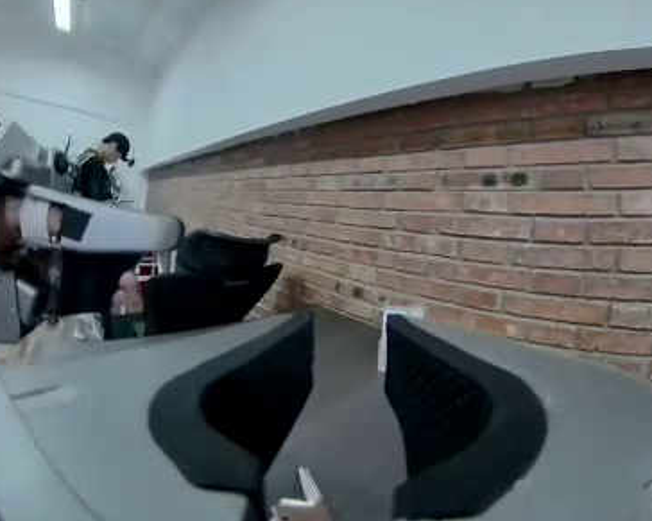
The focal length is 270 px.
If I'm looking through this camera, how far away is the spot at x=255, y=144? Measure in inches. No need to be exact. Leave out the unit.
51
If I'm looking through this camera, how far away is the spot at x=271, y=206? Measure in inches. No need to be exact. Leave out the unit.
48
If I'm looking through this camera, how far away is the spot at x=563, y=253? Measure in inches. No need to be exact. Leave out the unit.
18
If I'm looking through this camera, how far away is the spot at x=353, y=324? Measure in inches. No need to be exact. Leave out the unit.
34
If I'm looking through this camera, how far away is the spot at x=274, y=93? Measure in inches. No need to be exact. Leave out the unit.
37
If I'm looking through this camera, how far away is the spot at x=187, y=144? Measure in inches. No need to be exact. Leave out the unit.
68
